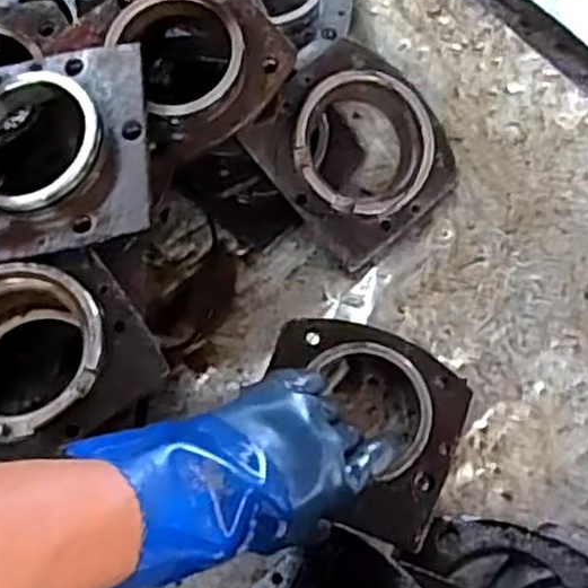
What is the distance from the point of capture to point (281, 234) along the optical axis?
2.248 ft

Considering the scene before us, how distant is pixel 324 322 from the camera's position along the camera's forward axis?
0.619 meters

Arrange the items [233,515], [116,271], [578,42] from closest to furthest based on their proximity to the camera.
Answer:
[233,515], [116,271], [578,42]

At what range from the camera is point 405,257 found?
659mm

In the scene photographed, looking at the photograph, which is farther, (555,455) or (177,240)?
(177,240)

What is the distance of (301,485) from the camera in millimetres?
477

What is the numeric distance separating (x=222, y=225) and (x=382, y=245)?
13.9cm

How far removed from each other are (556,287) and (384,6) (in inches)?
11.81

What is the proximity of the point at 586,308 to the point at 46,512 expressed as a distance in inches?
18.47

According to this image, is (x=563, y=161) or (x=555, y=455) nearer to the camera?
(x=555, y=455)

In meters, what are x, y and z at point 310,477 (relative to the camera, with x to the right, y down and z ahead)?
(0.010, 0.112, 0.483)

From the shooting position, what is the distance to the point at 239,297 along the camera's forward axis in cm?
66.5

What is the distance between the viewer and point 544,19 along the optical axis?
76.6 centimetres

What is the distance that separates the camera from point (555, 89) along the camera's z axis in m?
0.683

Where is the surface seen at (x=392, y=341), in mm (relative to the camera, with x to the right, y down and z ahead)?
(75, 36, 609)

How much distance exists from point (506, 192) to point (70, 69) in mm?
365

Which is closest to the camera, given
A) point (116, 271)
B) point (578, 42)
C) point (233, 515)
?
point (233, 515)

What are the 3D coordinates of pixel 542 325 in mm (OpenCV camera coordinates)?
(202, 26, 641)

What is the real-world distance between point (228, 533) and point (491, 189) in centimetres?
38.9

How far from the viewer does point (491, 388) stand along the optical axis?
2.040ft

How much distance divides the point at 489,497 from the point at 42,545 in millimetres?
376

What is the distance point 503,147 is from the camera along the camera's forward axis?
0.692 m

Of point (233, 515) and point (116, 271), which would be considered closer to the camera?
point (233, 515)
